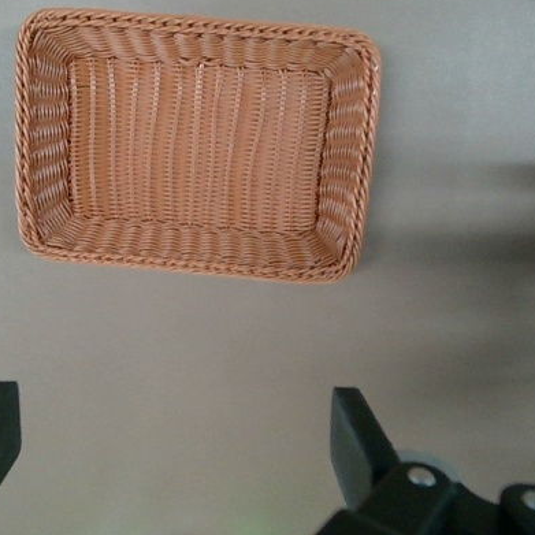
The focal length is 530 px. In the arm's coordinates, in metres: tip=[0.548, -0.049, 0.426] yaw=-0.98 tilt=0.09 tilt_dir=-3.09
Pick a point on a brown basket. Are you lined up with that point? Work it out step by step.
Brown basket: pixel (188, 144)
Where the gripper would land: (218, 207)
Error right in the image ≈ -0.031 m
Error up in the image ≈ 0.069 m
Image right, in the arm's axes = (cos(yaw), sin(yaw)) = (cos(-0.98), sin(-0.98)) = (0.557, -0.830)
Image up, in the arm's axes = (-sin(yaw), cos(yaw)) = (0.830, 0.557)
Move = error right · image right + error up · image up = -0.031 · (0.557, -0.830) + 0.069 · (0.830, 0.557) = (0.040, 0.064) m
Goal = tip + move = (0.548, -0.049) + (0.040, 0.064) = (0.588, 0.015) m
Distance to move = √(0.040² + 0.064²) = 0.075 m
Lined up (within 0.02 m)? 0.075 ≥ 0.02, so no
